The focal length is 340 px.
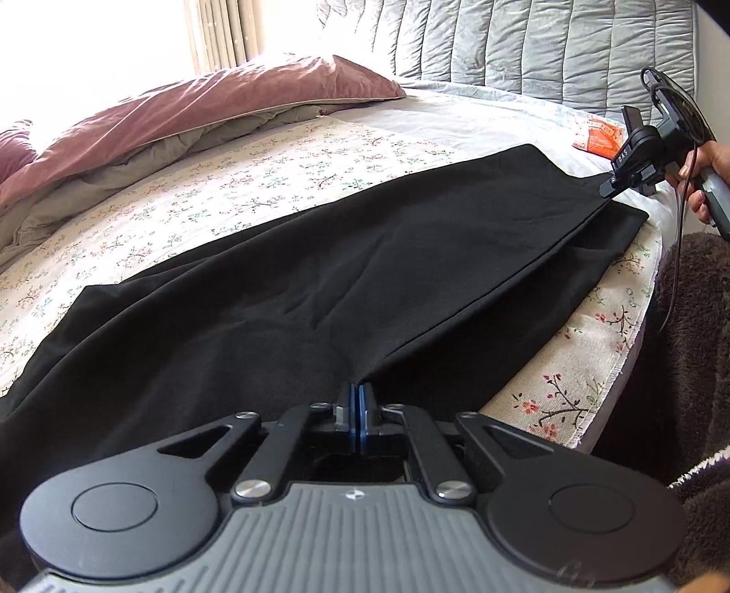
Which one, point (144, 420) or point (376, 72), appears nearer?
point (144, 420)

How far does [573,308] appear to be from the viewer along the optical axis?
204 mm

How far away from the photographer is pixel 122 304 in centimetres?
22.8

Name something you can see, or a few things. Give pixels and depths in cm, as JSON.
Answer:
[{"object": "black pants", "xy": [320, 274], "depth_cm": 24.3}, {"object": "bed", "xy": [256, 183], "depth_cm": 43.0}]

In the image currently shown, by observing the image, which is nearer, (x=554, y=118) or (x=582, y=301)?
(x=582, y=301)

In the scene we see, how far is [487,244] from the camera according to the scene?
25.5 cm

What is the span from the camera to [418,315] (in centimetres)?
19.8

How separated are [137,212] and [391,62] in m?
1.071

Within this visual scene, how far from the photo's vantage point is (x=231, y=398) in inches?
6.58

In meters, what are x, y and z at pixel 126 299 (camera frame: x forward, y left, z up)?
(0.231, 0.185, 0.011)

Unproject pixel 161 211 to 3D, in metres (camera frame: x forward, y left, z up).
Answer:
(0.399, 0.265, 0.139)

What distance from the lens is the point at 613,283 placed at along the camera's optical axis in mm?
224

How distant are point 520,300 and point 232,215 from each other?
1.002 ft

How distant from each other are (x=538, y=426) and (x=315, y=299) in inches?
6.11

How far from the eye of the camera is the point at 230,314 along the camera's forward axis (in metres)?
0.215

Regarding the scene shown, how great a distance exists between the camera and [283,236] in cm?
25.7

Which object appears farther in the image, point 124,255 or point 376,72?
point 376,72

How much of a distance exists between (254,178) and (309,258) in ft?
0.871
